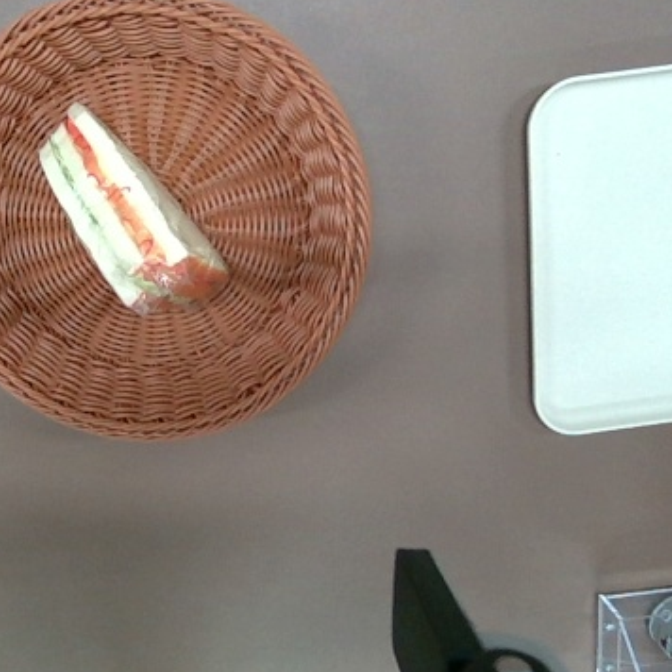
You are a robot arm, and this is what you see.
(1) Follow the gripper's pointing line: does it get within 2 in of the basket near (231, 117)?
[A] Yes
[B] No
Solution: B
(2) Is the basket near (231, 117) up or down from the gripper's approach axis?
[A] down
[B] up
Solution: B
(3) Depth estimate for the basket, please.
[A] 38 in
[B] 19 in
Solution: B
